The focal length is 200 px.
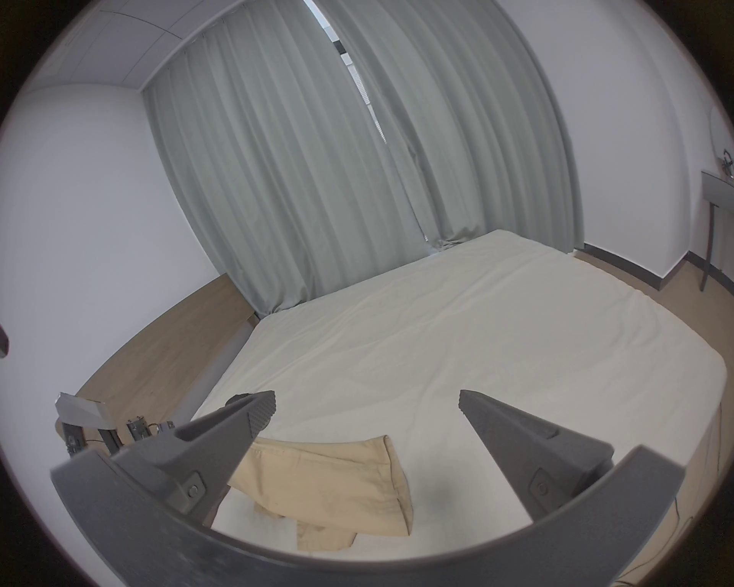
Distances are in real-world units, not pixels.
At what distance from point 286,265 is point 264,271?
0.670 ft

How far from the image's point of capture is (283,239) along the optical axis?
1.25 m

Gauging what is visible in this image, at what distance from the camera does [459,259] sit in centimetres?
104.8

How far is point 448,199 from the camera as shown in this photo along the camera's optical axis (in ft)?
3.64

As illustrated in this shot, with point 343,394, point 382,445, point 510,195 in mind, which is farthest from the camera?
point 510,195

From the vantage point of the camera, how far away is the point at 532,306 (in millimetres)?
531

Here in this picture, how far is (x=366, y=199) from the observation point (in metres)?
1.15

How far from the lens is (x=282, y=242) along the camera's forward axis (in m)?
1.26

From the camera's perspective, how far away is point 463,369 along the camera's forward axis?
1.554ft

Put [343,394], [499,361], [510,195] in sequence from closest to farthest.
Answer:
1. [499,361]
2. [343,394]
3. [510,195]

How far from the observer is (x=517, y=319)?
523 mm

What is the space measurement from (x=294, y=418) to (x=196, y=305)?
1026 mm

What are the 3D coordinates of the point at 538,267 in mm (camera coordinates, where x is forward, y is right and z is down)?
(677, 737, -113)

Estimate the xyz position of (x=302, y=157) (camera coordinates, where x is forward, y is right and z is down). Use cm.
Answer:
(102.7, -38.6, -83.1)

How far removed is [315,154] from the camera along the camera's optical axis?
3.366 feet

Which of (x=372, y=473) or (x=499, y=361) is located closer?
(x=372, y=473)

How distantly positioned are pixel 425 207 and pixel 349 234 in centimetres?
51.9

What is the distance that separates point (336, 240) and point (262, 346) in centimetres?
81.2

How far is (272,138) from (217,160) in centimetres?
44.9

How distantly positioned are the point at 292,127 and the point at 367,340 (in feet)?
4.20

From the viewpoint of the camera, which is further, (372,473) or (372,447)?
(372,447)

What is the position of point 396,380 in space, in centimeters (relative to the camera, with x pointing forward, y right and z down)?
(54.4, 8.6, 24.8)

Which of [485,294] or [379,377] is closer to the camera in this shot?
[379,377]
